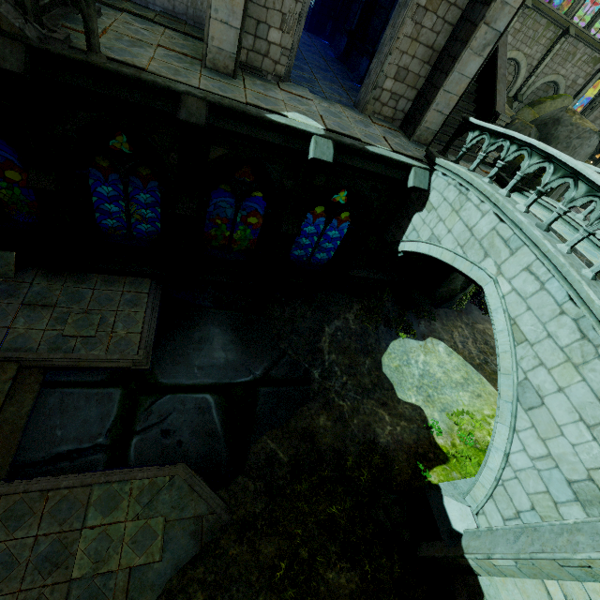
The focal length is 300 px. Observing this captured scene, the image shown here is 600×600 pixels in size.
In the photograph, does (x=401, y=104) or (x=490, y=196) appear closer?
(x=490, y=196)

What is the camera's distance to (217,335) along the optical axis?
1047 cm

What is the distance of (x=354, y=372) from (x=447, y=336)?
5.71m

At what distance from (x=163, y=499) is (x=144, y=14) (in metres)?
12.9

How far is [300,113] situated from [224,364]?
7744 mm

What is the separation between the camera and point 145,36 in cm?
768

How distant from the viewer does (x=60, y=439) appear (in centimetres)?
725

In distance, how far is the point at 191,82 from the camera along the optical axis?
6.82 m

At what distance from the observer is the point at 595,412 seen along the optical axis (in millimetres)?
5109

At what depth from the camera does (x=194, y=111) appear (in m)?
6.59

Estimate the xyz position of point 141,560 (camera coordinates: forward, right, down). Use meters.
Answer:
(6.21, -3.29, 5.39)

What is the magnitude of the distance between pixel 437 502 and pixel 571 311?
17.0 feet

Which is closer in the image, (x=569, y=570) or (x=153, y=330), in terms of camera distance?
(x=569, y=570)

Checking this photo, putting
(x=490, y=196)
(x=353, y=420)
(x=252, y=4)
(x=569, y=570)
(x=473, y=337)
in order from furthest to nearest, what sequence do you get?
(x=473, y=337), (x=353, y=420), (x=252, y=4), (x=490, y=196), (x=569, y=570)

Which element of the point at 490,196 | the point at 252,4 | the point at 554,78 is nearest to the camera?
the point at 490,196

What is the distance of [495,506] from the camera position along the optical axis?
6.51 m

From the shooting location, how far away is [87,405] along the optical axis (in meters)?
7.88

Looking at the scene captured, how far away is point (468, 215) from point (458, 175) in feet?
3.81

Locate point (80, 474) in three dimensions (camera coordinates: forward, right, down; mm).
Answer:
(6828, -5004, 3980)

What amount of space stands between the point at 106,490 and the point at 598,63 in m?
41.1

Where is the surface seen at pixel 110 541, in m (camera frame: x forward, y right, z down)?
(6.25, -3.95, 5.03)

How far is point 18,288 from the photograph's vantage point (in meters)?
8.85
